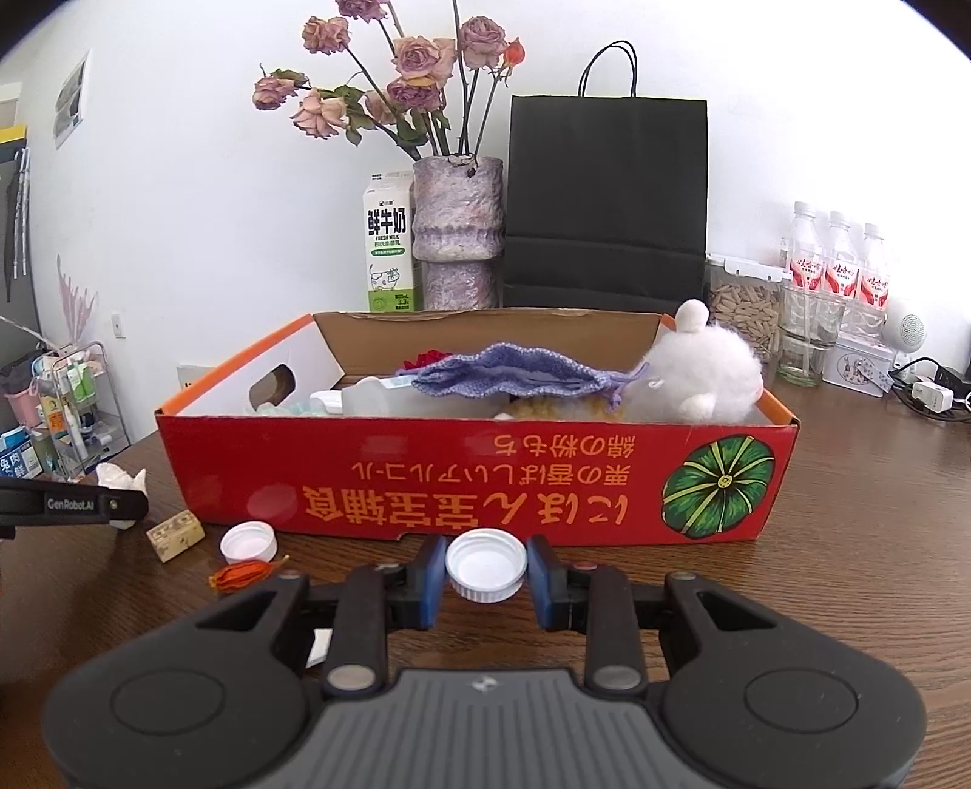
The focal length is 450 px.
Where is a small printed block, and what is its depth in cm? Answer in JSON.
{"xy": [176, 535], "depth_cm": 20.0}
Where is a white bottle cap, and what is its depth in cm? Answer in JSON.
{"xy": [486, 572], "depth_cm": 12.6}
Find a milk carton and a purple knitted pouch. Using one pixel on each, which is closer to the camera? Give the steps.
Milk carton: at (390, 243), depth ≈ 61.0 cm
Purple knitted pouch: at (516, 371), depth ≈ 18.8 cm
Depths: 18.8 < 61.0
Closer to the camera: purple knitted pouch
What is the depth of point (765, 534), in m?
0.214
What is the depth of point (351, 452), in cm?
19.1
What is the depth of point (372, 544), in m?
0.218
